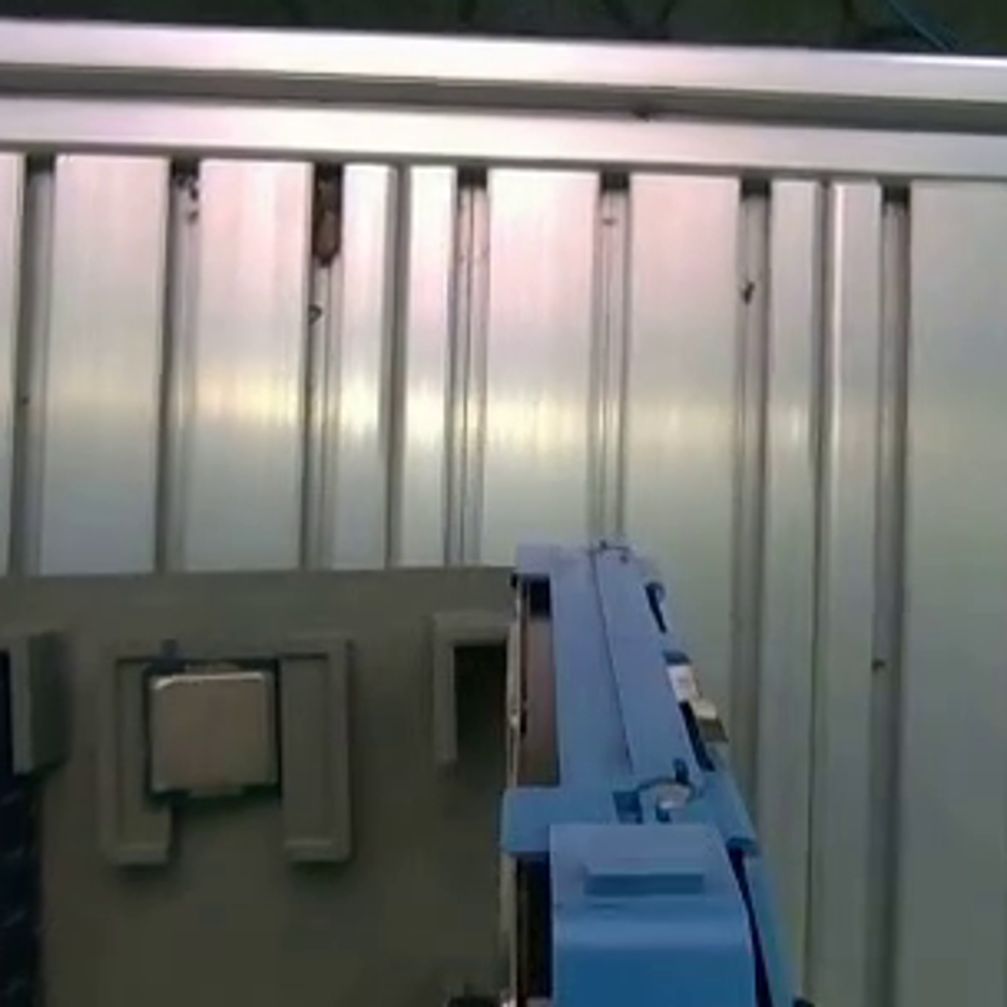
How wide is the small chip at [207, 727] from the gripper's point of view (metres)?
0.033

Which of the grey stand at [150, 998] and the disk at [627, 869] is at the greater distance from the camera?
grey stand

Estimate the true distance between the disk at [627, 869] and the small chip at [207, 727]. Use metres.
0.241

